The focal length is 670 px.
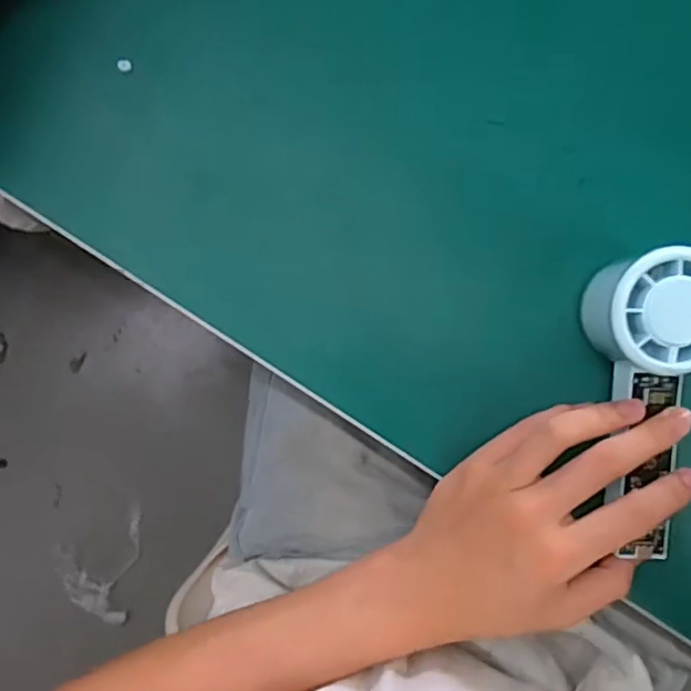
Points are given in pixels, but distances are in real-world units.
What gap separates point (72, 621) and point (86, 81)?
963 mm

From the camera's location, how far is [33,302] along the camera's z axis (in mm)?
1127

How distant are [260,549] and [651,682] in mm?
333

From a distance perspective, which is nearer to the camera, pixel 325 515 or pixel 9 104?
pixel 9 104

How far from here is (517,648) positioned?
0.42m

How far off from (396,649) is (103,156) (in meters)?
0.30

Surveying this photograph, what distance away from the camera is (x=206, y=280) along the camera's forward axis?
37.4cm

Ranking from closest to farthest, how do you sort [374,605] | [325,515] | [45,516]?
[374,605]
[325,515]
[45,516]

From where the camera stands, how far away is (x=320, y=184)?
37.4 centimetres

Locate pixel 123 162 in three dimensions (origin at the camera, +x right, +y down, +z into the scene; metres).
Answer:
(-0.115, -0.095, 0.376)

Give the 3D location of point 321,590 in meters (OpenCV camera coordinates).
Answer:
(-0.011, 0.132, 0.350)

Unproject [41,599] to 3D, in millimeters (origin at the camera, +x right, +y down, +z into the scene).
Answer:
(-483, 413, 1093)

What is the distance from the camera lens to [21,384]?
1.14 metres

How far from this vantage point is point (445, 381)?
0.36 m

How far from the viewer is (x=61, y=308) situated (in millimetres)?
1125

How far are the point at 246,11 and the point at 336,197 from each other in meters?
0.10

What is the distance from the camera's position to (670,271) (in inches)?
11.68

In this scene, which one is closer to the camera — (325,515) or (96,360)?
(325,515)

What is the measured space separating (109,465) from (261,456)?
0.62 metres

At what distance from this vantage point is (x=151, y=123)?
0.38 metres

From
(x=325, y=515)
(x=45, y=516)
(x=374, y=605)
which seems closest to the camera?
(x=374, y=605)

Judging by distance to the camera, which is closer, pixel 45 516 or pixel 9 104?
pixel 9 104

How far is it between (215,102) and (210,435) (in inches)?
31.31
